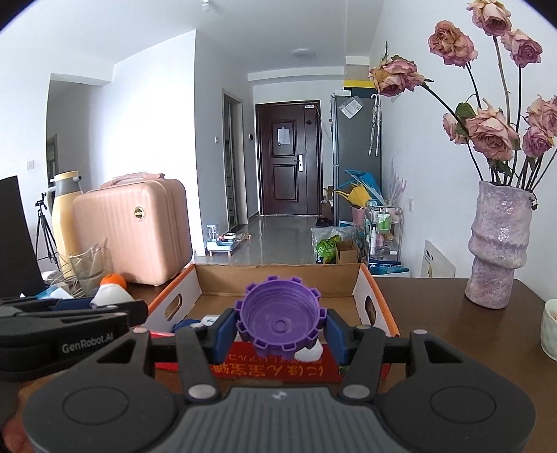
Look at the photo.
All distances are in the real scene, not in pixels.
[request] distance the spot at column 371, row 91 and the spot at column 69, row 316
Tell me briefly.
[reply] ~325.2cm
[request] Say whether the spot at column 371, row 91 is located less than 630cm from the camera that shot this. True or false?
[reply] true
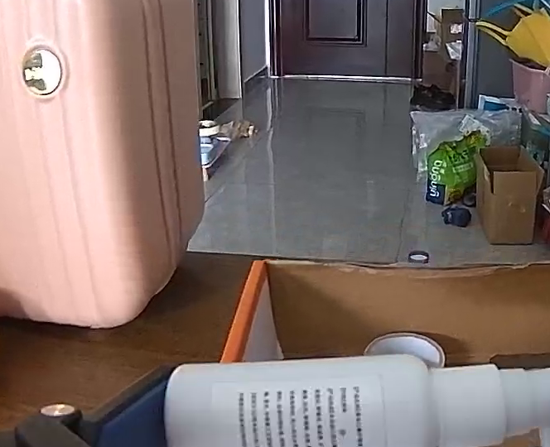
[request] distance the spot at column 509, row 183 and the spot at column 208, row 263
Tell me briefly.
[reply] ~175.3cm
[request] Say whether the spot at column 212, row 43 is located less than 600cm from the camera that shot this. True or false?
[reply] true
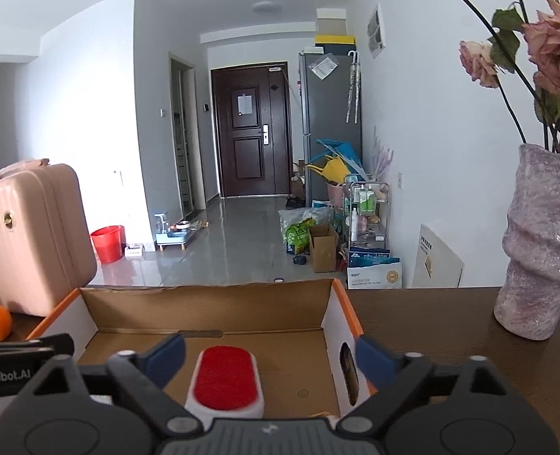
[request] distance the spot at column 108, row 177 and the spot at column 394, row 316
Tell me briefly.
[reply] ~284.9cm
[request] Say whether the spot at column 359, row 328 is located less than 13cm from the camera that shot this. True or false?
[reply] false
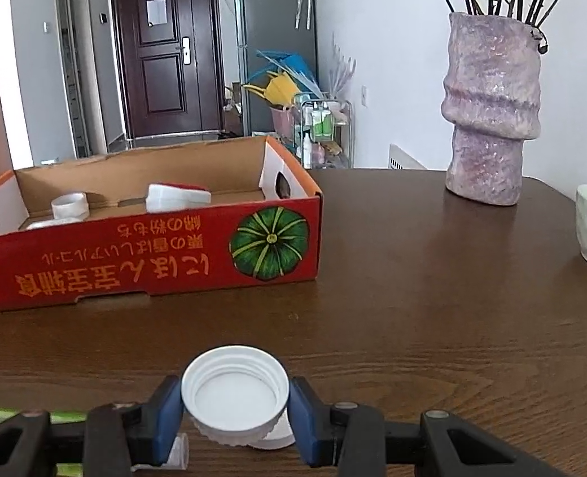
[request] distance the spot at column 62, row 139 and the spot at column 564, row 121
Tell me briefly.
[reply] ~335.1cm
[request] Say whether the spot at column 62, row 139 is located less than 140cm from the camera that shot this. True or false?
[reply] false
